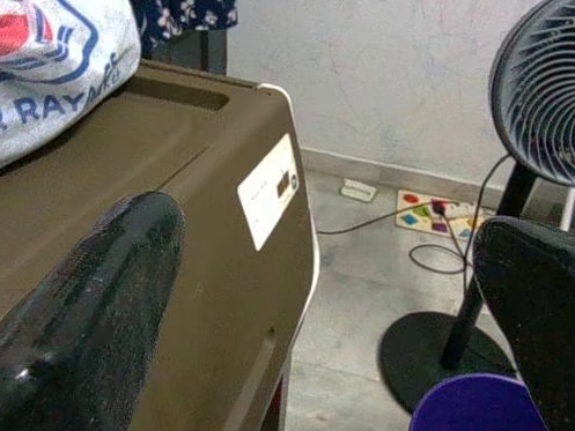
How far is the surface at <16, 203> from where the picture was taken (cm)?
approximately 26.3 centimeters

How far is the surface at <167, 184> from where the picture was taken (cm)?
approximately 26.0 centimeters

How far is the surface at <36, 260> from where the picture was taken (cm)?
approximately 22.3 centimeters

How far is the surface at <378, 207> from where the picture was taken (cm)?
approximately 148.3 centimeters

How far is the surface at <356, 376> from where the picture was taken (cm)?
approximately 100.7 centimeters

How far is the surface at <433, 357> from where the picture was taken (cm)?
approximately 103.1 centimeters

